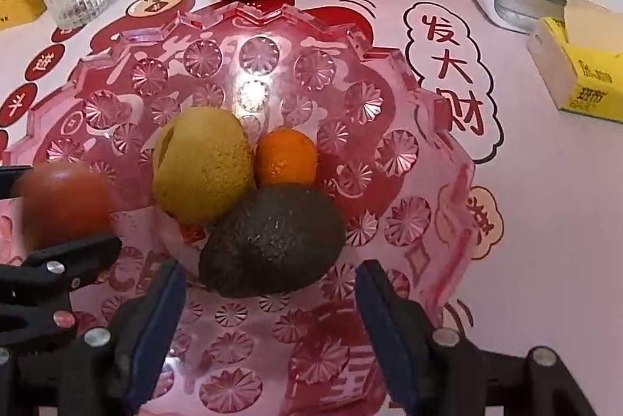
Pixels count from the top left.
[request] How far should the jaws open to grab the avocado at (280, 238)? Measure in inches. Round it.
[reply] About 3 inches.
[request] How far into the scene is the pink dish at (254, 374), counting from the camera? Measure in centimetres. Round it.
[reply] About 15 centimetres.
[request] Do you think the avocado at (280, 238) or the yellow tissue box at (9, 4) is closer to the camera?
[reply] The avocado.
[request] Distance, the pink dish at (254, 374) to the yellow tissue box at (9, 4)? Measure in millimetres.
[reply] About 575 millimetres.
